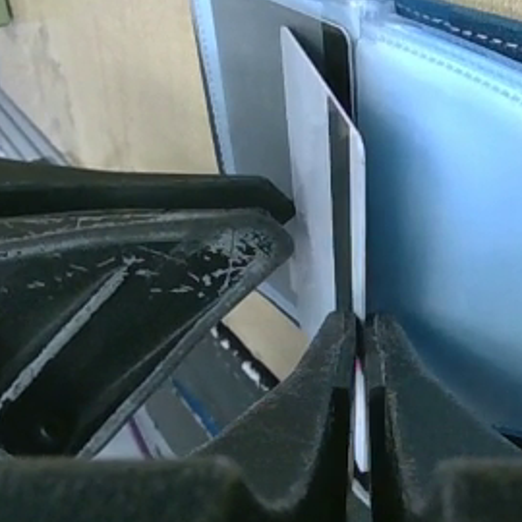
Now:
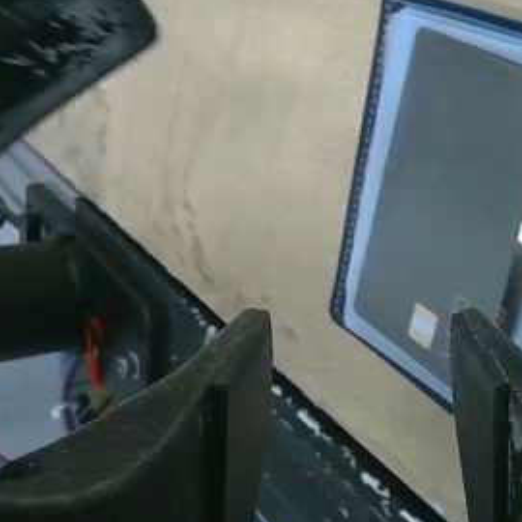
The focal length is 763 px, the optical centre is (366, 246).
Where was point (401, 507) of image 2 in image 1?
hidden
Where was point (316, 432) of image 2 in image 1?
[257, 383]
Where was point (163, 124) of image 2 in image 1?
[100, 92]
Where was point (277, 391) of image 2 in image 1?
[226, 345]
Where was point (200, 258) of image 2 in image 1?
hidden
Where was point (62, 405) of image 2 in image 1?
hidden
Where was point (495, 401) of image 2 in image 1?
on the gripper
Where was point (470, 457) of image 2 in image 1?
on the gripper
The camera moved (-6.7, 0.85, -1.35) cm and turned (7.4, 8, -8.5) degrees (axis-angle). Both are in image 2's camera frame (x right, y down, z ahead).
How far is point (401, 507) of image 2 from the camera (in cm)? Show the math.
In image 1: hidden, so can't triangulate
Depth by eye ≈ 23.5 cm
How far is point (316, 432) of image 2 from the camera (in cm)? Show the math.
In image 1: (257, 383)
Lens distortion: small
Corrected for the turn = (257, 383) rotated by (-7.4, -8, 8.5) degrees = (112, 467)
Disparity in x = 112 - 316 = -204 px
Pixels from centre = 112 - 366 = -254 px
Depth = (focal length × move right - pixels from centre × move ahead) / disparity = (763 × (-6.7) - (-254) × (-1.35)) / (-204) = (-5112.1 - 342.9) / (-204) = -5455 / (-204) = 26.7 cm
